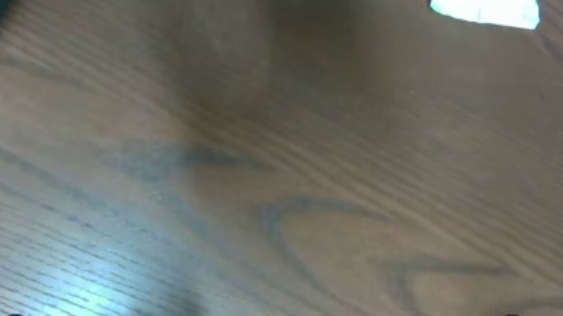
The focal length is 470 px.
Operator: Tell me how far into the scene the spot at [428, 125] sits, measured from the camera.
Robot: Somewhere near 15.0in.
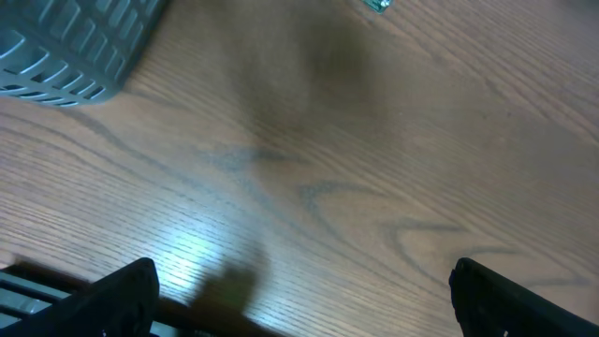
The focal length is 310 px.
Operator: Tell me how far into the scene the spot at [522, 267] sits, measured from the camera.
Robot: Somewhere near 15.7in.
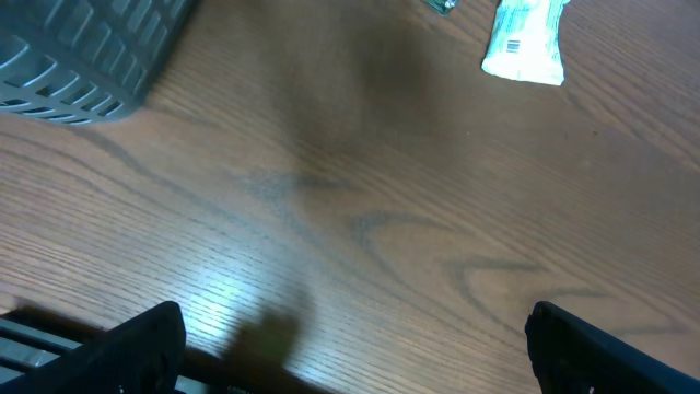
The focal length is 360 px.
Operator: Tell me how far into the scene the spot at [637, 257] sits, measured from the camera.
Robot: Somewhere near 16.1in.
